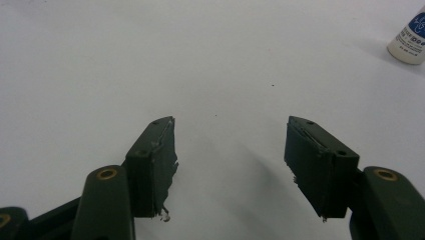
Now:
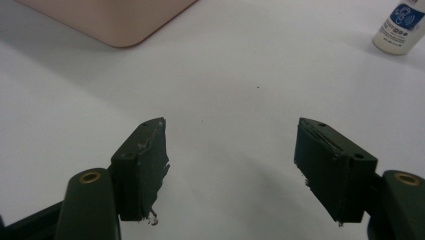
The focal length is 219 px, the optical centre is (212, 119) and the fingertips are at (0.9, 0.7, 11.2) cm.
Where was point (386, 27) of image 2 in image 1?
[403, 35]
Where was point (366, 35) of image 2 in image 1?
[381, 42]
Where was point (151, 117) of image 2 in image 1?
[158, 115]
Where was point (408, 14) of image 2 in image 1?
out of view
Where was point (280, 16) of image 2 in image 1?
[293, 17]
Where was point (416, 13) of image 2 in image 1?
out of view
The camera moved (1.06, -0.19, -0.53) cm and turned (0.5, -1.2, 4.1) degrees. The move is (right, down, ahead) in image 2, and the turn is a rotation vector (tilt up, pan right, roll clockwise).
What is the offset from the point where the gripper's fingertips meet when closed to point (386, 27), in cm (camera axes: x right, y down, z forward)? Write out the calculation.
Match in image 1: (403, 35)
Lens distortion: small
Corrected for the turn = (403, 35) rotated by (-0.5, 1.2, -4.1) degrees = (404, 22)
Parallax in x = 404 - 386 = 18 px
Pixels from centre = 404 - 212 = 192 px
Depth = (focal length × move right - pixels from centre × move ahead) / parallax = (219 × 1.06 - 192 × (-0.53)) / 18 = (232.14 - (-101.76)) / 18 = 333.9 / 18 = 18.5 cm
Right of the camera ≈ 14.9 cm
Down from the camera ≈ -8.0 cm
From the fingertips = (right, down, depth) - fingertips = (14.9, -8.0, 18.5) - (0.9, 0.7, 11.2) = (14.0, -8.7, 7.3) cm
Between the fingers? no
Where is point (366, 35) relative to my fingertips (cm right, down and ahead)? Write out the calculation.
Match in image 1: (381, 42)
Lens distortion: small
Corrected for the turn = (381, 42) rotated by (-0.5, 1.2, -4.1) degrees = (382, 31)
Parallax in x = 382 - 366 = 16 px
Pixels from centre = 382 - 212 = 170 px
Depth = (focal length × move right - pixels from centre × move ahead) / parallax = (219 × 1.06 - 170 × (-0.53)) / 16 = (232.14 - (-90.1)) / 16 = 322.24 / 16 = 20.1 cm
Right of the camera ≈ 14.4 cm
Down from the camera ≈ -7.9 cm
From the fingertips = (right, down, depth) - fingertips = (14.4, -7.9, 20.1) - (0.9, 0.7, 11.2) = (13.5, -8.6, 8.9) cm
Between the fingers? no
